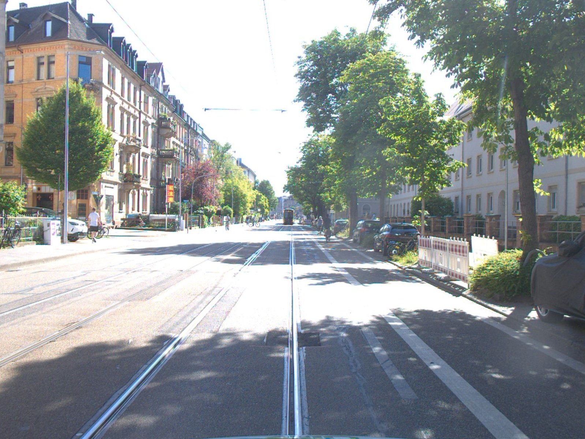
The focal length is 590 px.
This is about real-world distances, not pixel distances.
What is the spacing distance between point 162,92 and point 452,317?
72.7 meters

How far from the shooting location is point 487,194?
149ft

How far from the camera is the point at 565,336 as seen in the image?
8637mm

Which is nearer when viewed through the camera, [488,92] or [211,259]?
[488,92]

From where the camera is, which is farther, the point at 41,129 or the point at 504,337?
the point at 41,129

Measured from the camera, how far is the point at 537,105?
516 inches

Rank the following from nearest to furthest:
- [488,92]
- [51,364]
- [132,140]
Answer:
[51,364] < [488,92] < [132,140]

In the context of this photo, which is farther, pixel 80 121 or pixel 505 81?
pixel 80 121

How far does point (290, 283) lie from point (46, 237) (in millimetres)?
16520

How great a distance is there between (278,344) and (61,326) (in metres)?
3.25

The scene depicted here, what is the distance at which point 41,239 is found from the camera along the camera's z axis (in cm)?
2575

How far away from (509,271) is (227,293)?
594 cm

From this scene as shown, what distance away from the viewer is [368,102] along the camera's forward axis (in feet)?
106

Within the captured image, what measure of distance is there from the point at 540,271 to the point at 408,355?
4.33m

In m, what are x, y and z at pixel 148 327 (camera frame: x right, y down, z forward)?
(-1.97, 1.41, 8.04)

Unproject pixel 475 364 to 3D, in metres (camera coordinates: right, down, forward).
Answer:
(2.01, 1.51, 6.52)

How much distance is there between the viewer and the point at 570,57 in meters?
10.4

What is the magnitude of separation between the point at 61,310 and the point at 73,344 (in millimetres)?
2710

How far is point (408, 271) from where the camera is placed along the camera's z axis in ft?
62.9

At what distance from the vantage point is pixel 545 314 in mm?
9958

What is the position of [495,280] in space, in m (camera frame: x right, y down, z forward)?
(4.35, 1.23, 12.76)

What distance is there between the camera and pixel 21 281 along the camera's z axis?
13757 millimetres

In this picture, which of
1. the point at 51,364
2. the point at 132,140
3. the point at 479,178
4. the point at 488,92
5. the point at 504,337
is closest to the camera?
the point at 51,364
